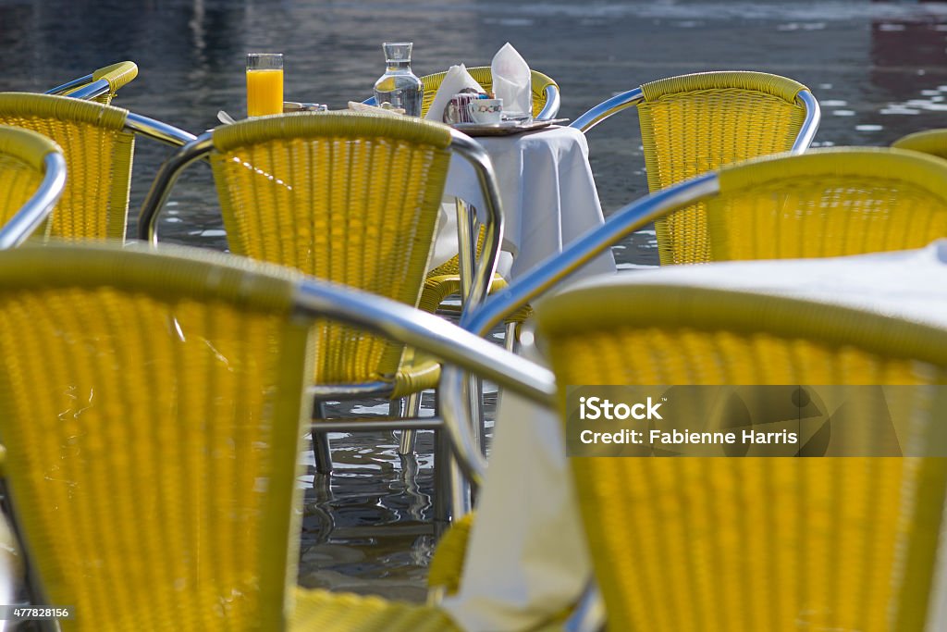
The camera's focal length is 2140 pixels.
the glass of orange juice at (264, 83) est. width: 0.2 ft
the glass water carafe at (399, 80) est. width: 0.3 ft
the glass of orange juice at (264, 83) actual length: 0.4 ft
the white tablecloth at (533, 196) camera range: 13.3 ft
